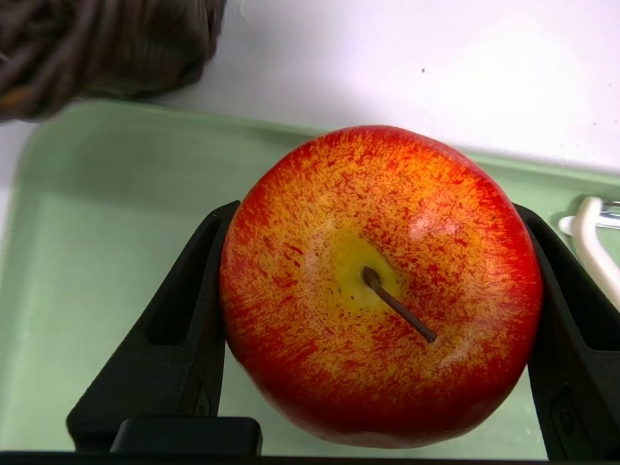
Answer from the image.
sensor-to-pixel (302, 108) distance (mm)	182
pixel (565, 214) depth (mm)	162
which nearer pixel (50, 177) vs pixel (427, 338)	pixel (427, 338)
